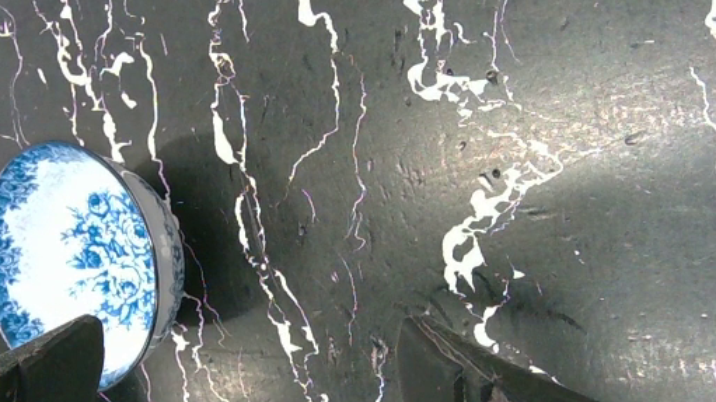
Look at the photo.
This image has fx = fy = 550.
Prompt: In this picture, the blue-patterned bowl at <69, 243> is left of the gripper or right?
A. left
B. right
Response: A. left

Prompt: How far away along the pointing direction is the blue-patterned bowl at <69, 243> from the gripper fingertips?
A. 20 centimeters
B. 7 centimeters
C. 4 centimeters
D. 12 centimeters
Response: D. 12 centimeters

